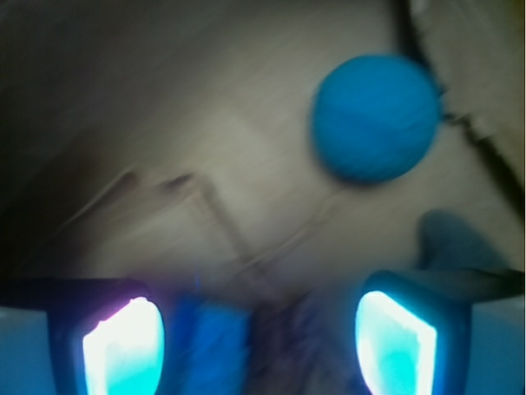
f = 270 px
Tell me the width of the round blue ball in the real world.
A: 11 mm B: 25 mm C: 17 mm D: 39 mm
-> D
